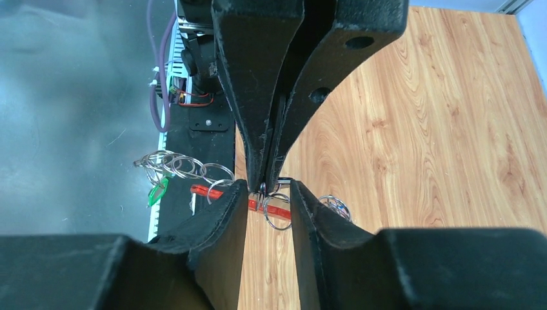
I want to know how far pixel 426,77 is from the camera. Its depth is about 60.4 centimeters.
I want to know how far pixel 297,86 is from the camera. Its depth is about 10.1 centimeters.
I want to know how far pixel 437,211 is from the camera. Its depth is about 50.7 centimeters.
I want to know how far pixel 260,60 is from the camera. Its depth is about 8.3 centimeters.
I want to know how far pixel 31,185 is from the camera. Its depth is about 43.2 centimeters.
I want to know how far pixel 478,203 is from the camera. Its depth is about 52.3 centimeters.
